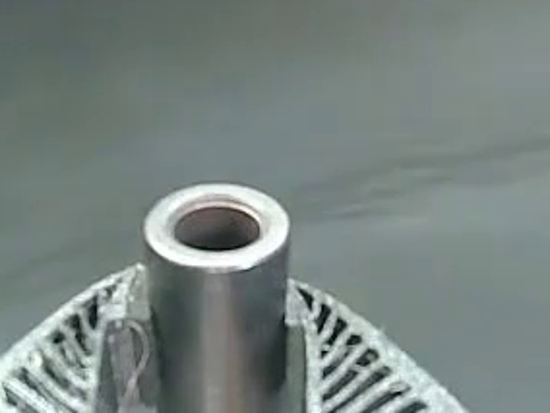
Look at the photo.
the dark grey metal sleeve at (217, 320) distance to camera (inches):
4.7
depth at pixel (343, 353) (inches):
4.5
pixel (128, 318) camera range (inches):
4.8
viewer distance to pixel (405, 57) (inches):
12.6
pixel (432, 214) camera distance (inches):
11.4
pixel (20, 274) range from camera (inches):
10.4
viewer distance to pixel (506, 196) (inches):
11.7
